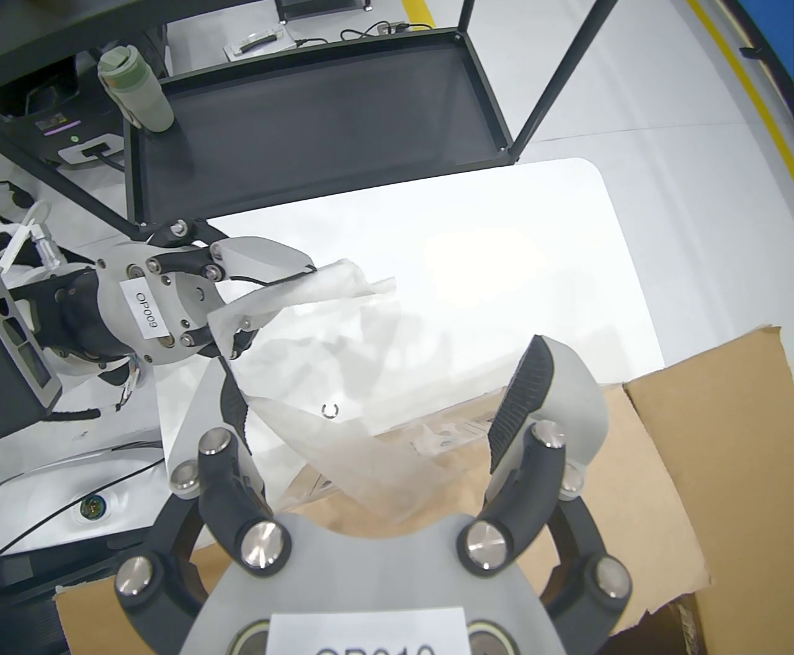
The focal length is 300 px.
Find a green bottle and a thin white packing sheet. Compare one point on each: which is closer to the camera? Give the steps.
Green bottle: at (133, 93), depth ≈ 49.2 cm
Thin white packing sheet: at (322, 348), depth ≈ 34.2 cm
Compare the depths: 34.2 < 49.2
Closer: thin white packing sheet
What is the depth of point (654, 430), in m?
0.173
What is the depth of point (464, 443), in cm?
17.9
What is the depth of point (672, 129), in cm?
108.3
